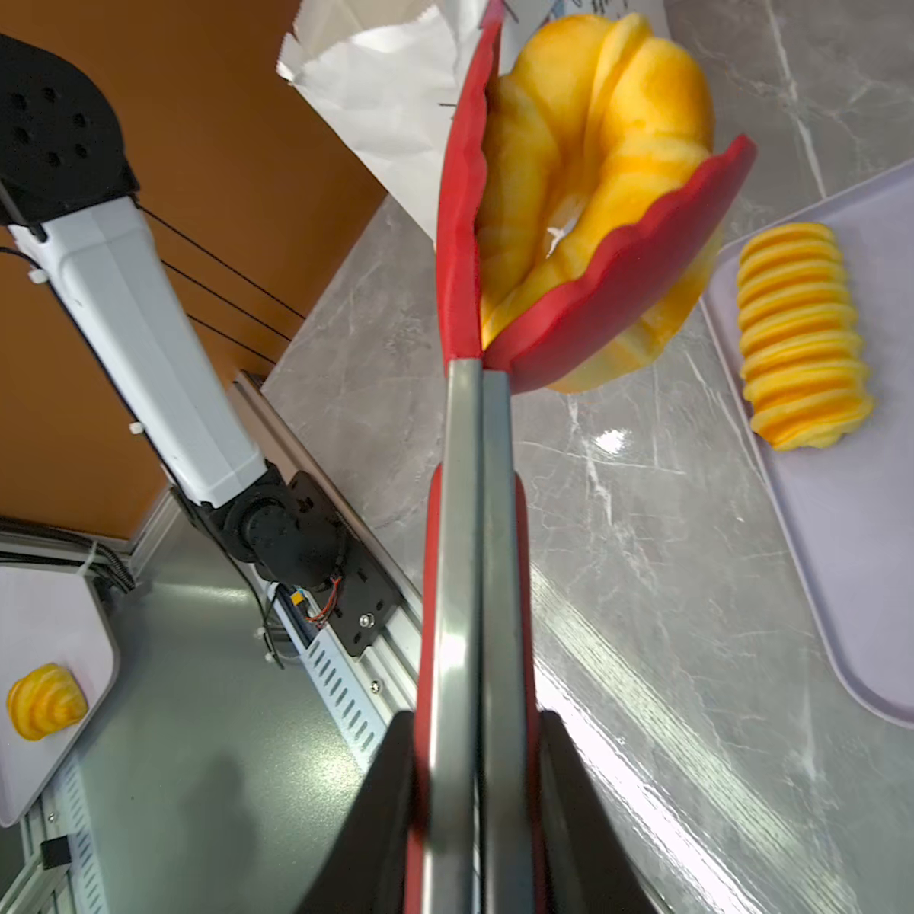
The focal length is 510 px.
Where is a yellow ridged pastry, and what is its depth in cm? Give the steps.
Position in the image: (800, 347)
Edges: (783, 226), (815, 446)
Apparent size = sqrt((815 - 783)^2 + (446 - 226)^2) = 222 px
True size: about 14.2 cm
Depth = focal length * true size / apparent size = 510 * 14.2 / 222 = 32.6 cm
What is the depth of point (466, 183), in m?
0.101
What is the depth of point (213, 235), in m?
0.597
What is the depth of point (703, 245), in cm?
11.8
